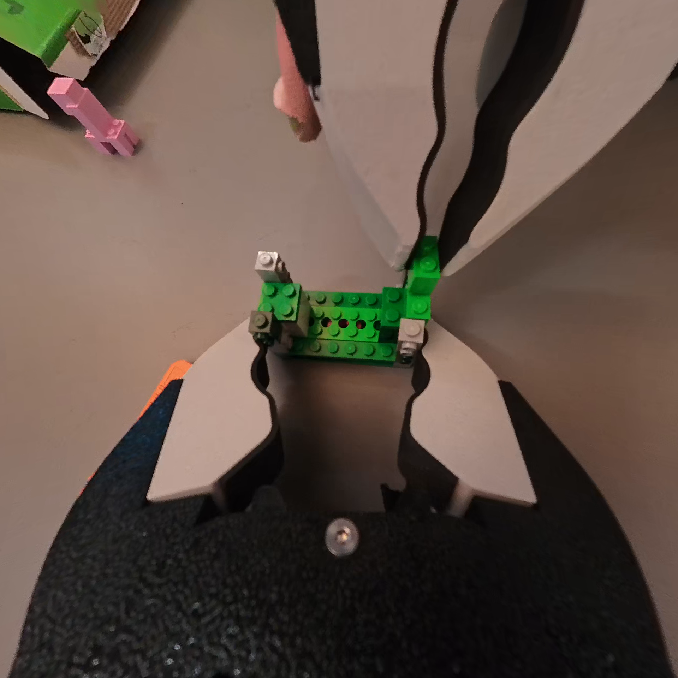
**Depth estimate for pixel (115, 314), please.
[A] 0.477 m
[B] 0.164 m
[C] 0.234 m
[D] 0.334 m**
B

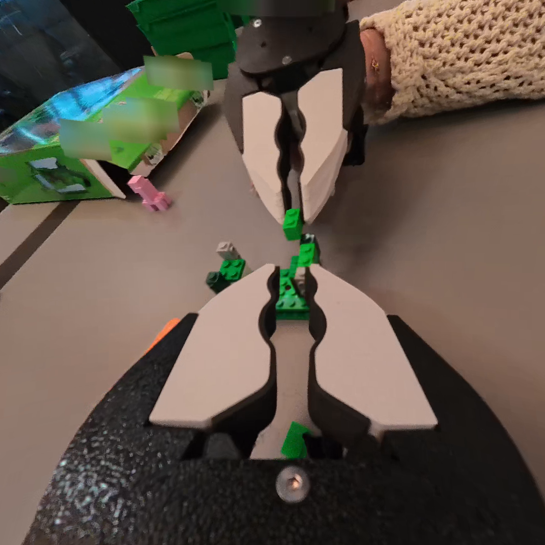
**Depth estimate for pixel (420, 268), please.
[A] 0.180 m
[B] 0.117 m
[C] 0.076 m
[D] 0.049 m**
A

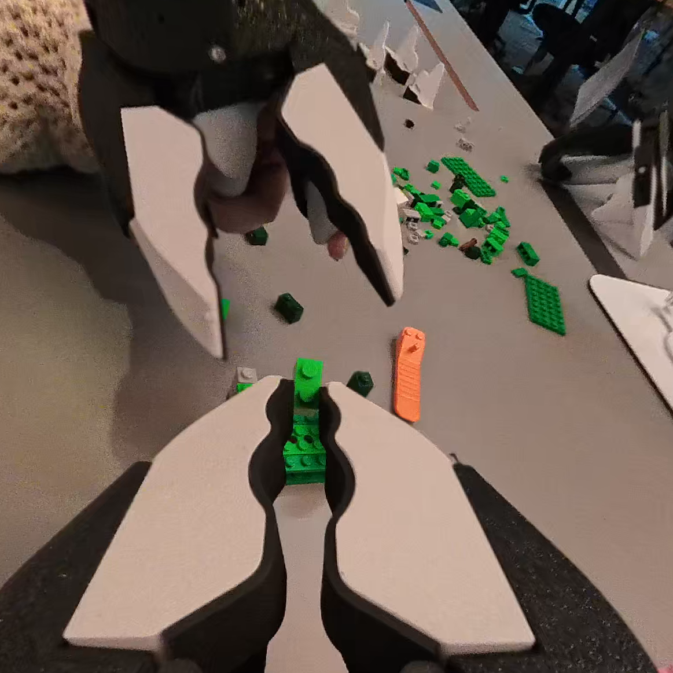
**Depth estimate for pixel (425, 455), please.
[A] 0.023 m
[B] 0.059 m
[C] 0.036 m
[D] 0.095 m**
D

